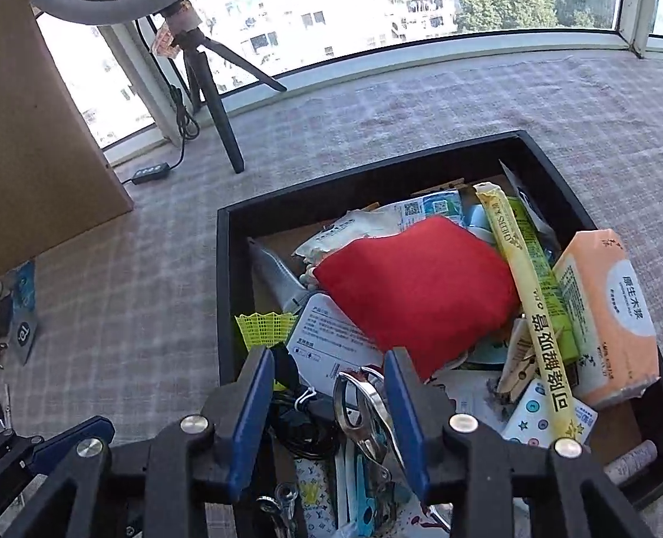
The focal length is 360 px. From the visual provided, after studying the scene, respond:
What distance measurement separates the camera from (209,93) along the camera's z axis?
0.367 metres

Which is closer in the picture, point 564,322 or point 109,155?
point 564,322

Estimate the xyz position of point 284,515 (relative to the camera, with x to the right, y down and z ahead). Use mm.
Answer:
(-30, 162, 197)

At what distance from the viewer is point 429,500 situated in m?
0.065

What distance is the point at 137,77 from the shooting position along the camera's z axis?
385 mm

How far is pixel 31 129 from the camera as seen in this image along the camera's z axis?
32.5 centimetres

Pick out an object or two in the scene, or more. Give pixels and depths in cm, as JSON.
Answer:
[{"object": "orange tissue pack", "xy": [610, 317], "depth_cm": 16.8}, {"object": "scissors", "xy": [365, 417], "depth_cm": 19.1}]

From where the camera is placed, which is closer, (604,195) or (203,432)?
(203,432)

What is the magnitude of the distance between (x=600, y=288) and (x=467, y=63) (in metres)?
0.438

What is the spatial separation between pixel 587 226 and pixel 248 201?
0.300m

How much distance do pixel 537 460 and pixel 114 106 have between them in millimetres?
646

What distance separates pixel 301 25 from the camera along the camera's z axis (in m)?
0.440

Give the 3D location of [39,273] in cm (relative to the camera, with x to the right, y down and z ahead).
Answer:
(-46.3, 1.0, 43.8)

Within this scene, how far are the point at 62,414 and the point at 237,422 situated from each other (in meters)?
0.383

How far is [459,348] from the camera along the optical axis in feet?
0.633

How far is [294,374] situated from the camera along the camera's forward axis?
0.214 meters

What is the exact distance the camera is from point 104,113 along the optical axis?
473 mm

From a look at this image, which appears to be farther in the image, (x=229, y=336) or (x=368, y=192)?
(x=368, y=192)
